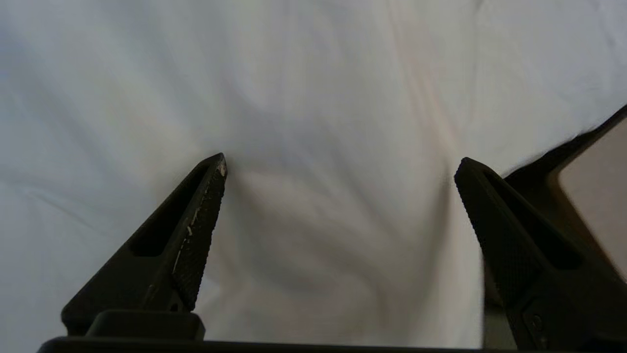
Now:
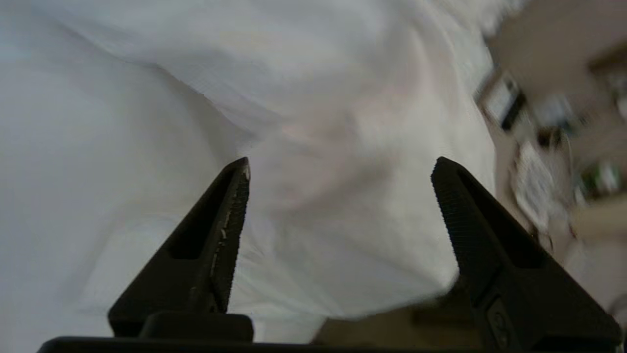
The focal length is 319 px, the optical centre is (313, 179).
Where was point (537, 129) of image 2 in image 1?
out of view
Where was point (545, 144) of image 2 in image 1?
out of view
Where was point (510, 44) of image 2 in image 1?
out of view
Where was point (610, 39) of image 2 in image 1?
out of view
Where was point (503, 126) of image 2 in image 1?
out of view
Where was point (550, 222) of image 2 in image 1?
out of view
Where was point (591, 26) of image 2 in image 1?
out of view
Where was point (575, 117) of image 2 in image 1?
out of view
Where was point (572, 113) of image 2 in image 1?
out of view
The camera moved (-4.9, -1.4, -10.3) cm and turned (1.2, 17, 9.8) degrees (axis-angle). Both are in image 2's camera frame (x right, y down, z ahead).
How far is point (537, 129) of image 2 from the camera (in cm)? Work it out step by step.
Same point in image 1: out of view, so can't triangulate
Estimated depth ~ 81.9 cm
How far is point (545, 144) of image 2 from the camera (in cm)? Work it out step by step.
Same point in image 1: out of view, so can't triangulate
Estimated depth ~ 80.3 cm
